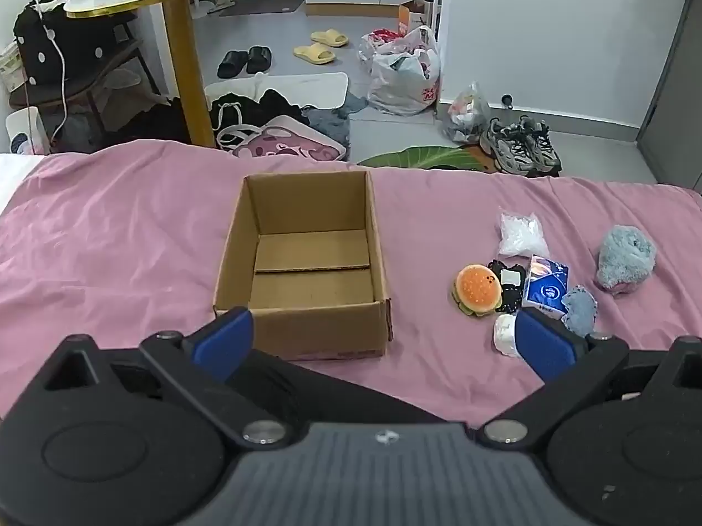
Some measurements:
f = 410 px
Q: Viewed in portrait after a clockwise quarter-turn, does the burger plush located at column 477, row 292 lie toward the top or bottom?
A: bottom
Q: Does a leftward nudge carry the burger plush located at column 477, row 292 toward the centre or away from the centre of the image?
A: toward the centre
